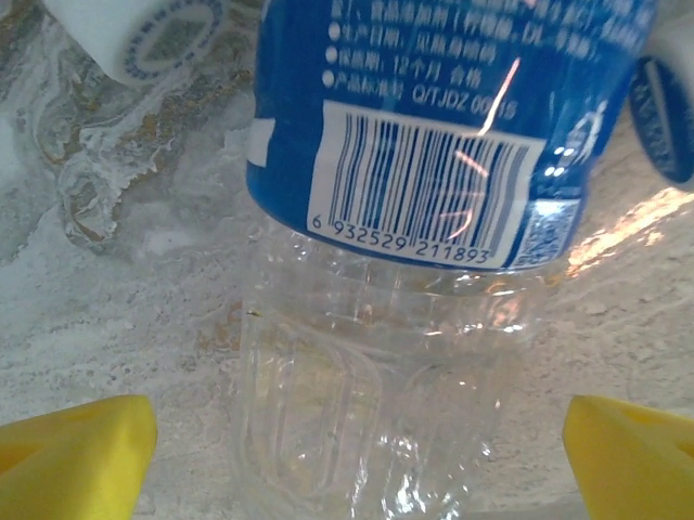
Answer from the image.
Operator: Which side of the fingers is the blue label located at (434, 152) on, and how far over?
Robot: 0.9 centimetres right
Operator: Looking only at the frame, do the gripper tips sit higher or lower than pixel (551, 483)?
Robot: higher
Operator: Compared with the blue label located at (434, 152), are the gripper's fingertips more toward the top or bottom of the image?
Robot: bottom
